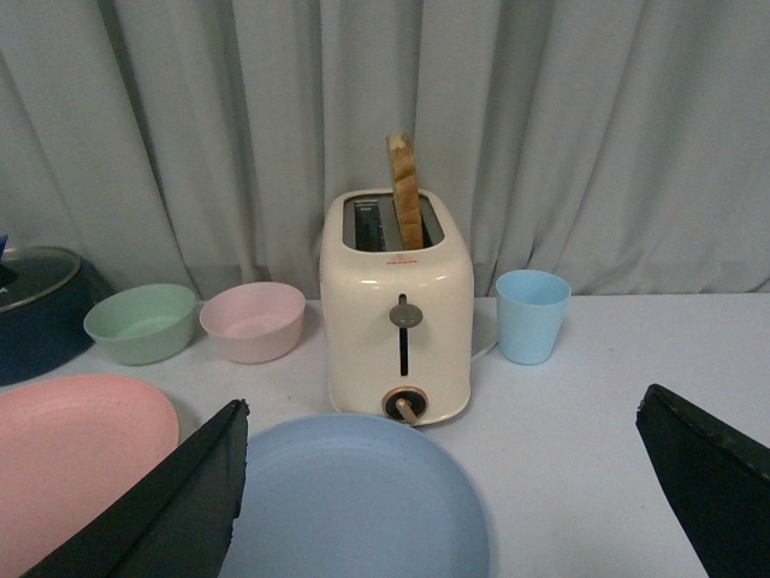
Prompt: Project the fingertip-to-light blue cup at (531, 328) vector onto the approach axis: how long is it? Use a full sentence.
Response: The light blue cup at (531, 328) lies ahead of the gripper tips, along the gripper axis, by 0.328 m.

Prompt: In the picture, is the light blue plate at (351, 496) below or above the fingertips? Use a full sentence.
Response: The light blue plate at (351, 496) appears below the fingertips in the picture.

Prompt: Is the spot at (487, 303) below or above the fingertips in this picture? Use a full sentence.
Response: In the picture, the spot at (487, 303) is above the fingertips.

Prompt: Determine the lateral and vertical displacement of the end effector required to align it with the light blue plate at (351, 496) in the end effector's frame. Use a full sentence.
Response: The in-plane displacement from the gripper axis to the light blue plate at (351, 496) amounts to 0.035 m left and 0.252 m down.

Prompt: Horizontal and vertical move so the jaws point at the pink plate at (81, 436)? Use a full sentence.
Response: The gripper is lined up with the pink plate at (81, 436) once it moves 0.286 m left and 0.258 m down.

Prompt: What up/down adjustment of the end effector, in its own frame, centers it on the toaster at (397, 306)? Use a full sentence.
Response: For the arm to point straight at the toaster at (397, 306), its up/down shift in the gripper's own frame is 0.114 m down.

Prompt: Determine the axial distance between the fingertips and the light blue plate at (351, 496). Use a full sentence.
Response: In the gripper's forward direction, the gap from the tips to the light blue plate at (351, 496) measures 0.167 m.

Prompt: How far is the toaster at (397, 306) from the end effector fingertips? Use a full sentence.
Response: From the end effector fingertips to the toaster at (397, 306) it is 0.252 m.

